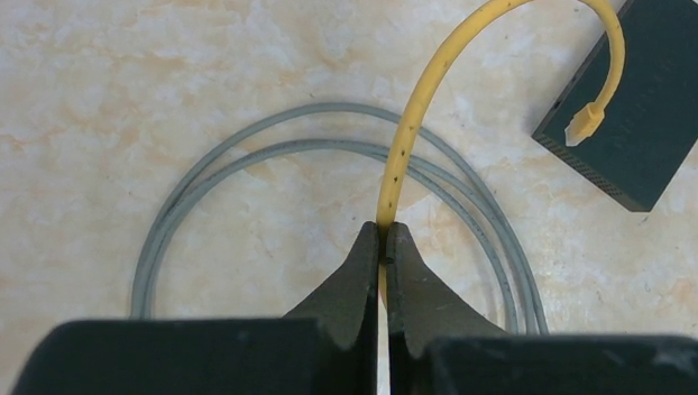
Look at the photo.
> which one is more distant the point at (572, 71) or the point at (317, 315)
The point at (572, 71)
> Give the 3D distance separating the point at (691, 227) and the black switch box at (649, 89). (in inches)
4.6 inches
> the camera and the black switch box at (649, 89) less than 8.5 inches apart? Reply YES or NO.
NO
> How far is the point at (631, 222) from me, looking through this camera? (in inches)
14.3 inches
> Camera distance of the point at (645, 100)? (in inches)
13.5 inches
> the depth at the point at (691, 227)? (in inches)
14.3 inches
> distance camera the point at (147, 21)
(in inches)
14.8 inches
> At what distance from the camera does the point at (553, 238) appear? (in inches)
14.4 inches
